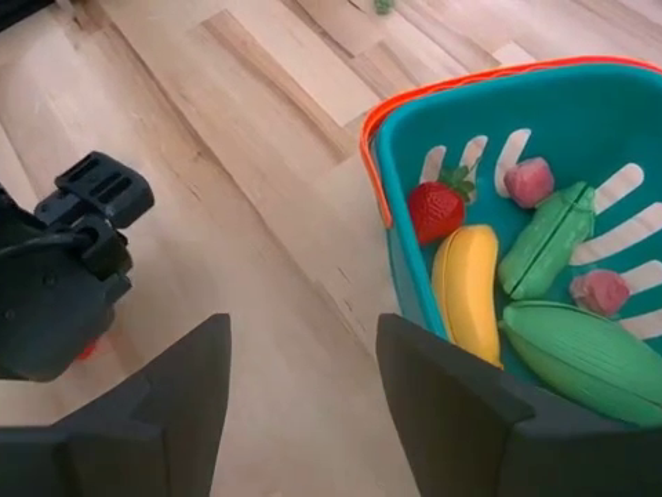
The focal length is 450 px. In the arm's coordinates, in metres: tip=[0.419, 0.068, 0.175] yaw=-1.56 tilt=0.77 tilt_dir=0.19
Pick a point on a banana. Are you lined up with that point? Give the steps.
Banana: pixel (466, 290)
Where the gripper would land if it went straight down: (336, 395)
Gap right in the picture ≈ 0.079 m
Gap up in the picture ≈ 0.054 m
Picture right, in the arm's axes = (cos(yaw), sin(yaw)) = (cos(-1.56), sin(-1.56)) = (0.011, -1.000)
Picture up, in the arm's axes = (-sin(yaw), cos(yaw)) = (1.000, 0.011)
Move = gap right * picture right + gap up * picture up = 0.079 * (0.011, -1.000) + 0.054 * (1.000, 0.011) = (0.055, -0.078) m
Goal = tip + move = (0.419, 0.068) + (0.055, -0.078) = (0.474, -0.010) m
Length of the move = sqrt(0.055^2 + (-0.078)^2) = 0.095 m
Lined up (within 0.02 m)? 0.095 >= 0.02, so no
